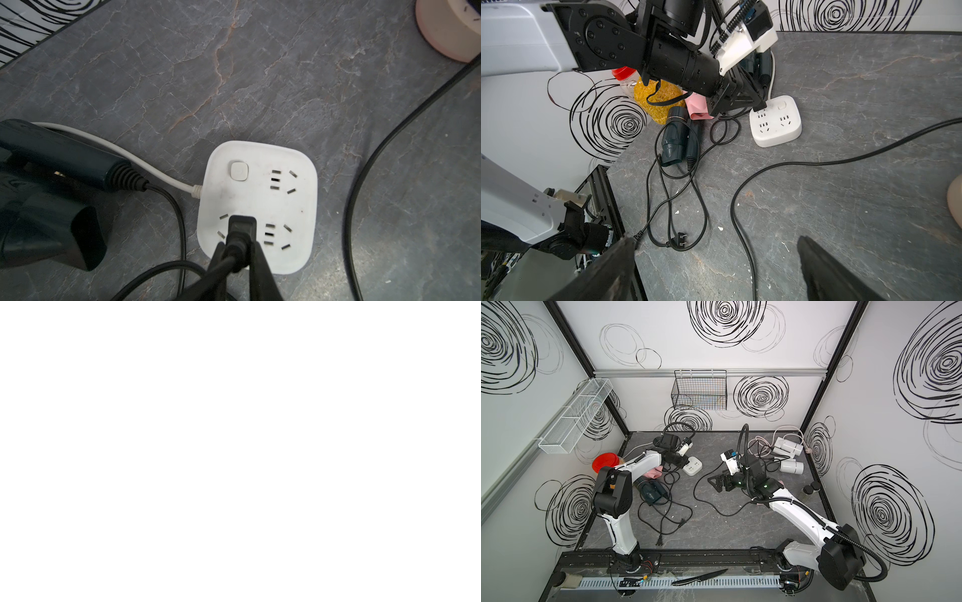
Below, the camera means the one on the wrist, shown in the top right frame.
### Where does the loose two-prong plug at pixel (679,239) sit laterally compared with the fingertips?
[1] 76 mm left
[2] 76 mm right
1

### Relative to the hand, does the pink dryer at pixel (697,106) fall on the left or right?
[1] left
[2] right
1

